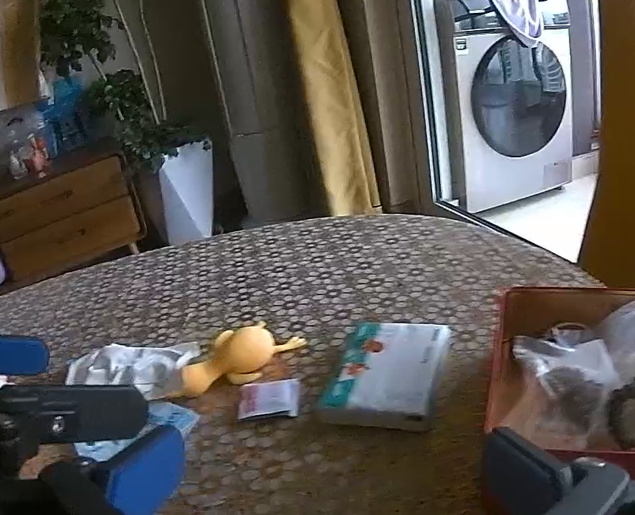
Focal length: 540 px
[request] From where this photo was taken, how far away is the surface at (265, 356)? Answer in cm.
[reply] 48.7
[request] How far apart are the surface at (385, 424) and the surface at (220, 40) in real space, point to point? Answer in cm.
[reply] 165.5
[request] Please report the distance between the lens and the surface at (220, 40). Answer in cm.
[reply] 173.4
